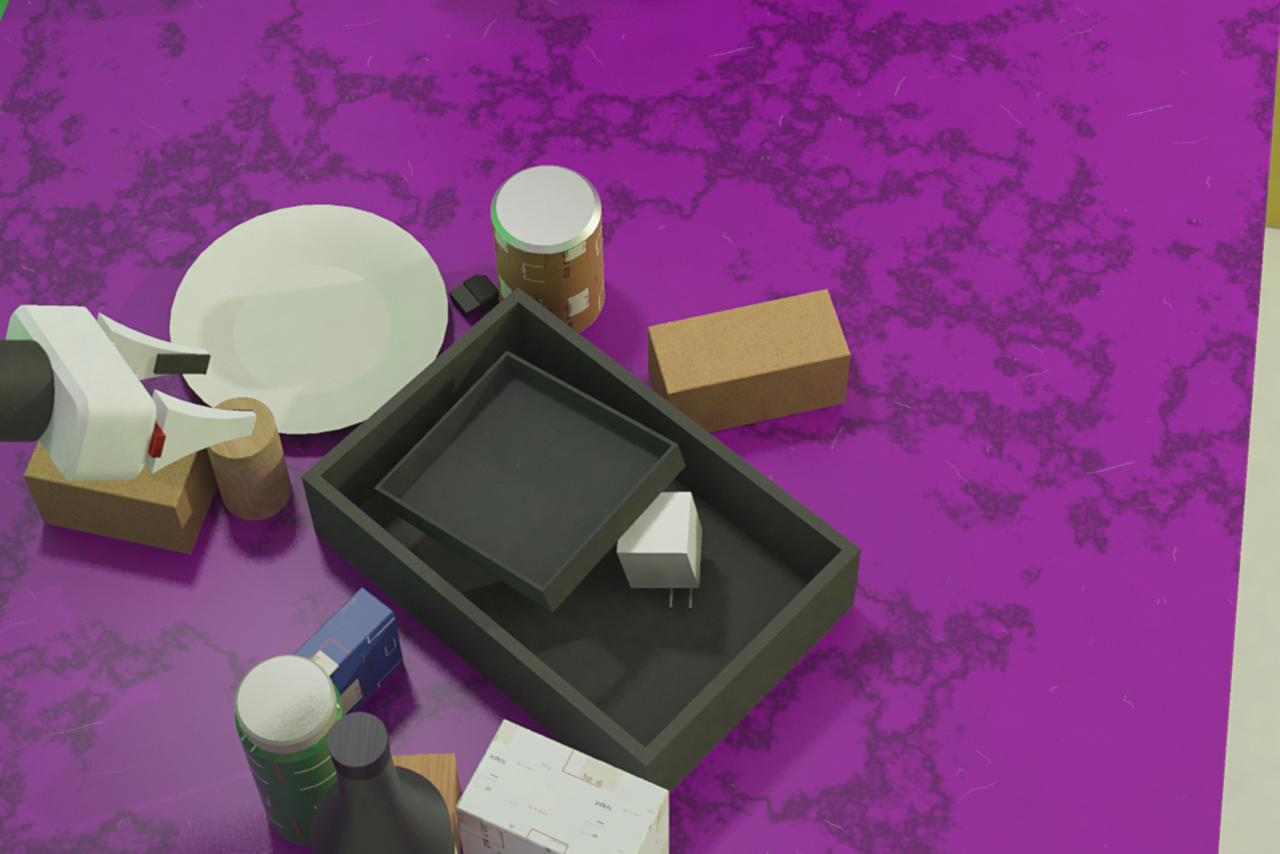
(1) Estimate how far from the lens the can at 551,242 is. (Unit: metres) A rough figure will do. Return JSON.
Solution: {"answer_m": 1.6}
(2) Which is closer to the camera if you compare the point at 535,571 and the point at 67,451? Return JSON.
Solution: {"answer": "point at 67,451"}
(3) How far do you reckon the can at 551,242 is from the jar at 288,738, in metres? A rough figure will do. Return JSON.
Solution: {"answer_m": 0.4}
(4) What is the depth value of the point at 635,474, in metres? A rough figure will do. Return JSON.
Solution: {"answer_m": 1.6}
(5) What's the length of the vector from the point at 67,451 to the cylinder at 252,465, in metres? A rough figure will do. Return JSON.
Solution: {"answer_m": 0.3}
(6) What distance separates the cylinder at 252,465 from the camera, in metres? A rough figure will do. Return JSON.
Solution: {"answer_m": 1.6}
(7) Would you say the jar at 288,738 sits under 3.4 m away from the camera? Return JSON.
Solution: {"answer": true}
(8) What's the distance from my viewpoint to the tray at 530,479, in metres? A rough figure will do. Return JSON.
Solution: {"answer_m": 1.6}
